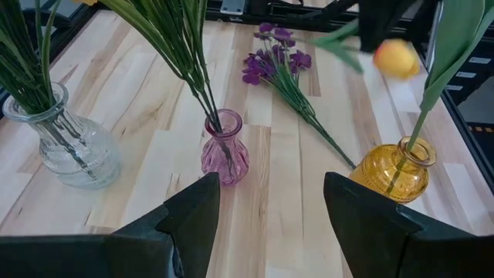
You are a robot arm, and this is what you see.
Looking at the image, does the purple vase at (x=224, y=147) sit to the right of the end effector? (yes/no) No.
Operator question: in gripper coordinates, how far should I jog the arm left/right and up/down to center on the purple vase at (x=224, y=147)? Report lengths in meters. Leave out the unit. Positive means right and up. -0.038, -0.043
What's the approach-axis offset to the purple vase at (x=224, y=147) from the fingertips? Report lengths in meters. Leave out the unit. 0.155
